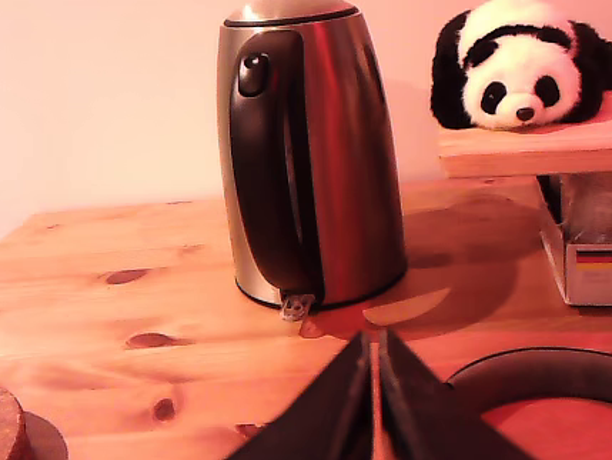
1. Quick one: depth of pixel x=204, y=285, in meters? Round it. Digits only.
0.60
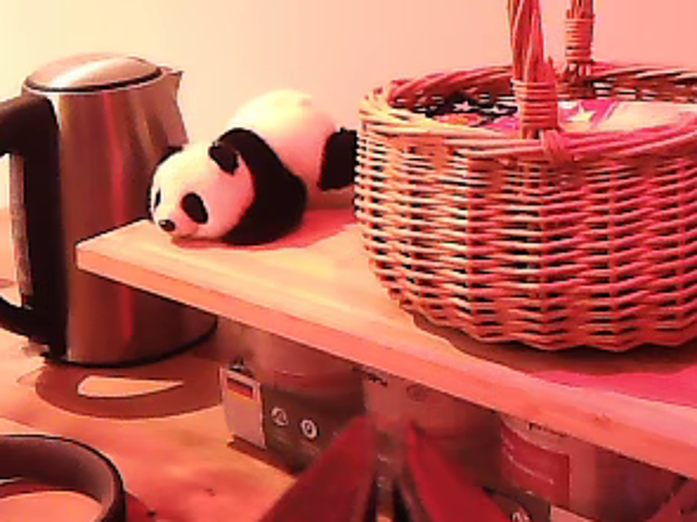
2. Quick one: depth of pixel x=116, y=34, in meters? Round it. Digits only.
1.17
